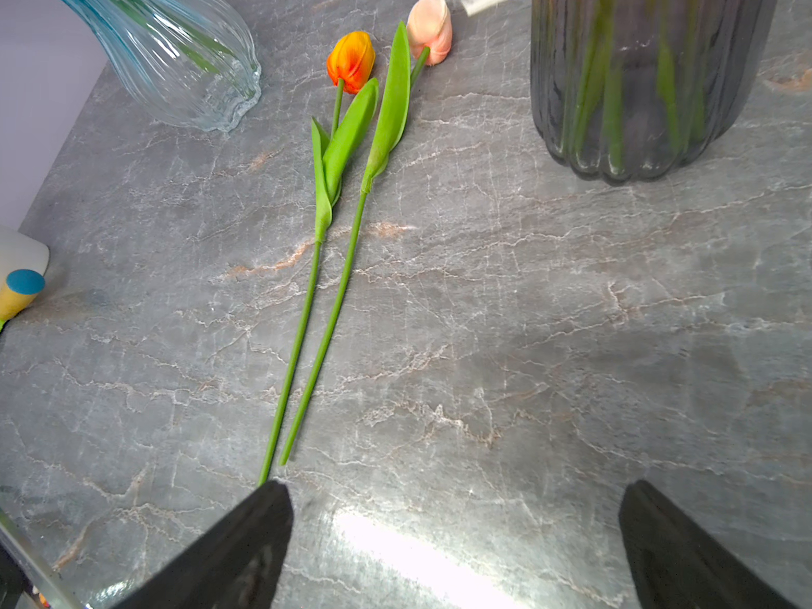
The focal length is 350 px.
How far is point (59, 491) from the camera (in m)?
0.290
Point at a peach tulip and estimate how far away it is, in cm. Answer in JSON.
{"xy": [429, 28], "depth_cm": 25.2}
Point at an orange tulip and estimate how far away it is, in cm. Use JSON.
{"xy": [350, 57], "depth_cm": 27.3}
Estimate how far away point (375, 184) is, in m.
0.263
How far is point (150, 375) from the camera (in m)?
0.291
